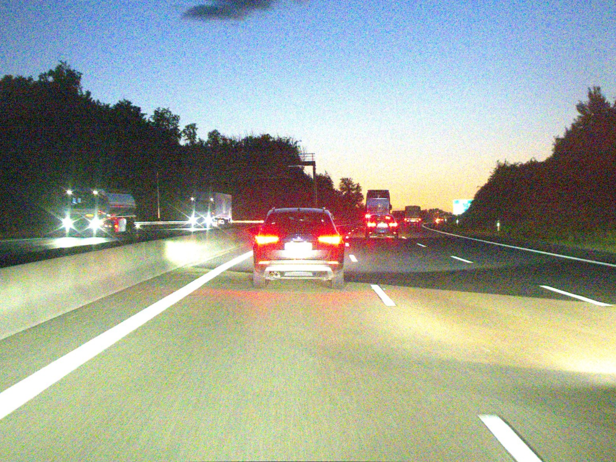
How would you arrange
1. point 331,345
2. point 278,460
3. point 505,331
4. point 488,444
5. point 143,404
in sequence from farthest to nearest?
point 505,331 → point 331,345 → point 143,404 → point 488,444 → point 278,460

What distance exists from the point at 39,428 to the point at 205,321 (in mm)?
8884

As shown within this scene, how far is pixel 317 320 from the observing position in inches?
730

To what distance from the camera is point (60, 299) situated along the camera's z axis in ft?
60.9

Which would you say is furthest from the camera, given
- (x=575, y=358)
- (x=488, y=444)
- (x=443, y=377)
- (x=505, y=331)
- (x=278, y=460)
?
(x=505, y=331)

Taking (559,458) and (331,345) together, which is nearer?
(559,458)

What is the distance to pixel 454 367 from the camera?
1318cm

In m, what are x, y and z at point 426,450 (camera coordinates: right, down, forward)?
(0.77, 1.42, 8.59)

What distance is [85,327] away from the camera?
55.7ft

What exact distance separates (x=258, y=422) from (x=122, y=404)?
4.41ft

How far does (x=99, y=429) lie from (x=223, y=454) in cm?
129

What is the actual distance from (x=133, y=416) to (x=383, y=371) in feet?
11.7

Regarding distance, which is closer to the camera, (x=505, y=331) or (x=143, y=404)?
(x=143, y=404)

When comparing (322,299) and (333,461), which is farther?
(322,299)

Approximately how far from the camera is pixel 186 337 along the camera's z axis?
15.9 m

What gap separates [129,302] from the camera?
21403mm

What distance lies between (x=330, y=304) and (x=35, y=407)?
12.0 metres

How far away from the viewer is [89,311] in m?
19.2

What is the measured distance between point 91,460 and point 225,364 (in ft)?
16.8

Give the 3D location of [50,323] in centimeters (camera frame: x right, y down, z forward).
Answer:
(-335, 120, 1709)

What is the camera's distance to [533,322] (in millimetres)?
18690

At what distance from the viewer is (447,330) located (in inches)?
681

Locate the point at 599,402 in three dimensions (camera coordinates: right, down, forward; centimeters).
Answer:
(237, 139, 1079)
